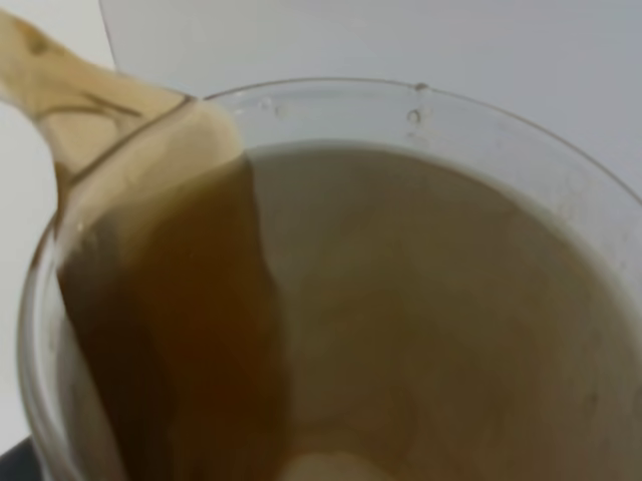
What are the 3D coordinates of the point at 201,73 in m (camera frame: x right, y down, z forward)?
(-0.078, -0.107, 0.393)

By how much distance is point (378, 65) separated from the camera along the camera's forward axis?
1.166ft

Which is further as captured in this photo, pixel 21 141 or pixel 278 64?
pixel 278 64

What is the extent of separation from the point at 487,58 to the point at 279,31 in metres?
0.123

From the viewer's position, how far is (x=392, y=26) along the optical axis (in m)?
0.341

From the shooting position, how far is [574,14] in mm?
303

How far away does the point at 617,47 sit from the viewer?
30.5 cm

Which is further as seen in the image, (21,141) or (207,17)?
(207,17)

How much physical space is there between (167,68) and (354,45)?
0.375 feet

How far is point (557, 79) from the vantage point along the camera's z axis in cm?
32.3

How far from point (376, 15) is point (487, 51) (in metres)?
0.064

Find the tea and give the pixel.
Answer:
(202, 342)

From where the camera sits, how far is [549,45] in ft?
1.034

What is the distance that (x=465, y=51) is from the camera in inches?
13.09

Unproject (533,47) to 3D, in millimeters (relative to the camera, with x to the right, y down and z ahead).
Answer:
(108, -100, 318)

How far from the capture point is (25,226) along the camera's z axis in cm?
27.2
